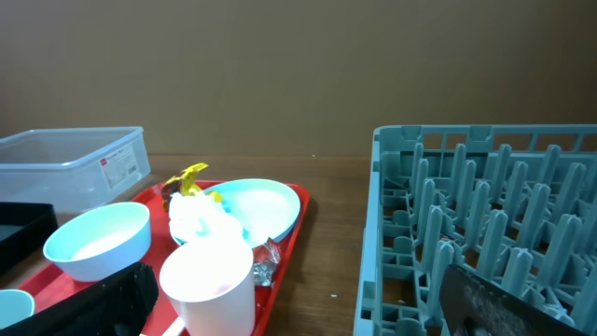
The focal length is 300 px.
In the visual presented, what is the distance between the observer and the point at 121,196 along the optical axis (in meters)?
0.555

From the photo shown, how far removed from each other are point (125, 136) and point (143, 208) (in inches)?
8.33

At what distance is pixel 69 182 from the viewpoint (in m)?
0.470

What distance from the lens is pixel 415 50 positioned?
0.513m

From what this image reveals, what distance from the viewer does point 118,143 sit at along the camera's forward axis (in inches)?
21.11

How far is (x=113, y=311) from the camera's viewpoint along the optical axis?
0.246 feet

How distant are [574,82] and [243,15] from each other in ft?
1.846

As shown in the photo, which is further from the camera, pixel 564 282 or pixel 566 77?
pixel 566 77

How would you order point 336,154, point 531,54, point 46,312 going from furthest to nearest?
point 336,154
point 531,54
point 46,312

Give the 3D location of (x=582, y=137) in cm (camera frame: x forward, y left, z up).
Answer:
(40.4, -38.7, 4.0)

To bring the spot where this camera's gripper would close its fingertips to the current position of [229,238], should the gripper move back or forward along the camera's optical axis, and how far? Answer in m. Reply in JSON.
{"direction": "forward", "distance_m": 0.182}

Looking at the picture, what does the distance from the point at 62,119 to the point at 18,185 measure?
1.057 feet

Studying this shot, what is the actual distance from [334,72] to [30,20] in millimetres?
662

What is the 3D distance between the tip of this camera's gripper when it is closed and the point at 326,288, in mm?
250

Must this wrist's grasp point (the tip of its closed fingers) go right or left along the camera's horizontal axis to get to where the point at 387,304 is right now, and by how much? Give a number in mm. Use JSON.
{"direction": "right", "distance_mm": 84}

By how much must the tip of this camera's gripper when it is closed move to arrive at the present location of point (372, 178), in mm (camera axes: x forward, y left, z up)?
(228, -82, 23)

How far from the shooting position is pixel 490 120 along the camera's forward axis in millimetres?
535

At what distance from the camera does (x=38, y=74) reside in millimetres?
702

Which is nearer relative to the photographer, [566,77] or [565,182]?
[565,182]

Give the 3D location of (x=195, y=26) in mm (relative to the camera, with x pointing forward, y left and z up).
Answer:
(577, 192, 270)

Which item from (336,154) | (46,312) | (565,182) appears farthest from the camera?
(336,154)

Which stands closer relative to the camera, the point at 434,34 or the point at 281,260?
the point at 281,260

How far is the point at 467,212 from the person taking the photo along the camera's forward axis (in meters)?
0.376

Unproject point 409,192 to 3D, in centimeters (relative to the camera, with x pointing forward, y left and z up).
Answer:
(45.2, -17.1, -3.8)

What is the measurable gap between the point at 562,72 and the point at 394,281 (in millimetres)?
450

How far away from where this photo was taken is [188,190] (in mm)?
452

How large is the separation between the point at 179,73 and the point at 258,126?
19.7 cm
